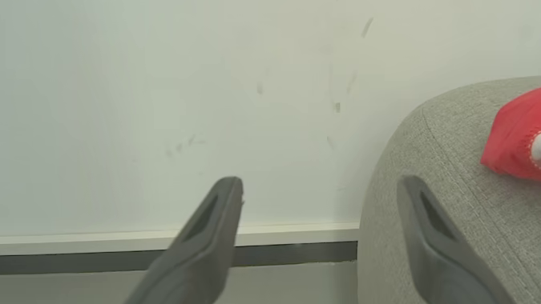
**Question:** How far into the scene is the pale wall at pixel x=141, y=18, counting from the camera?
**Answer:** Approx. 43.2 cm

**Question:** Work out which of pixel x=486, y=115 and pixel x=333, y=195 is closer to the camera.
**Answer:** Pixel x=486, y=115

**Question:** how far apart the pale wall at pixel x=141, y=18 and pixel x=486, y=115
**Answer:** Approx. 35.1 cm

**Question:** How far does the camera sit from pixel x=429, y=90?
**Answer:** Approx. 43.6 cm

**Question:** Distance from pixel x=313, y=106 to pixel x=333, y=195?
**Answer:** Approx. 13.1 cm

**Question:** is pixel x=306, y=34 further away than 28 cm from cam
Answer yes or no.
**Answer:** Yes

